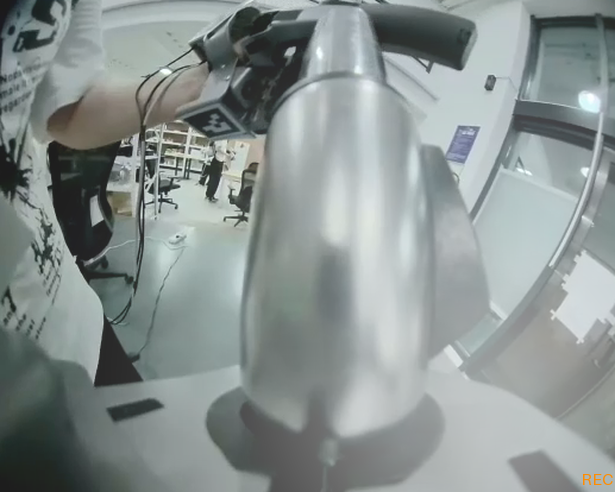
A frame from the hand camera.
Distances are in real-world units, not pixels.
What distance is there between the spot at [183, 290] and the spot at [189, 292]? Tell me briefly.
Estimated: 0.05m.
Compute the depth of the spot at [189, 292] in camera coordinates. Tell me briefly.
Close to 1.22m.
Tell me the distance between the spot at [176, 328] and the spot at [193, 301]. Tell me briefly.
approx 0.26m
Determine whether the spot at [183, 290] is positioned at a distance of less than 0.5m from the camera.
No.
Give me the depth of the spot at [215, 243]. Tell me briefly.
I'd say 2.00m.
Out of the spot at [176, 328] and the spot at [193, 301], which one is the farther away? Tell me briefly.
The spot at [193, 301] is further.
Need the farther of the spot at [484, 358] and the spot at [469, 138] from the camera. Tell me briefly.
Farther: the spot at [469, 138]
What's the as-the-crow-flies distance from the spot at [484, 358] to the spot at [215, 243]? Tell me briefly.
It's about 3.03m.
